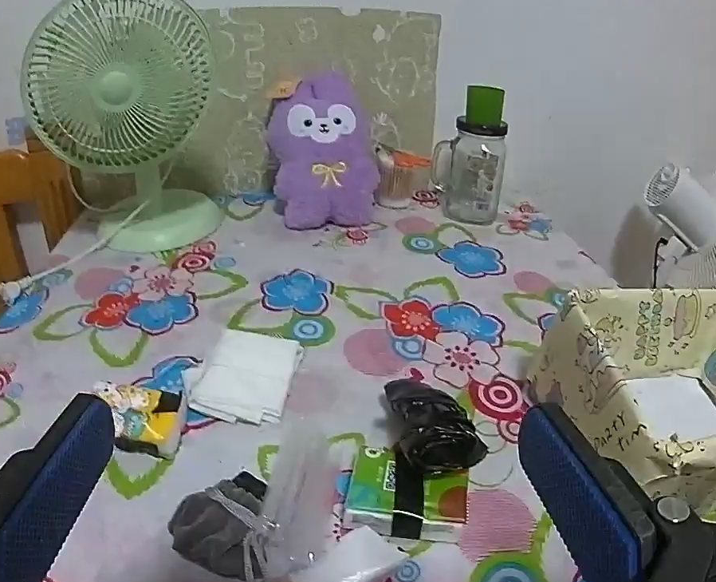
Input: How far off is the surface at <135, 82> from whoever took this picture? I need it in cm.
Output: 42.5cm
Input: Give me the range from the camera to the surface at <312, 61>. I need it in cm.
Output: 66.2cm
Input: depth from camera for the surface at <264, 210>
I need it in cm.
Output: 68.5cm
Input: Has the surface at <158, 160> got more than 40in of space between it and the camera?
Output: No
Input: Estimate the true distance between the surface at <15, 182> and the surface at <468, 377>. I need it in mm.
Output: 697mm
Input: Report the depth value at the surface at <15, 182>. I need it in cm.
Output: 61.4cm
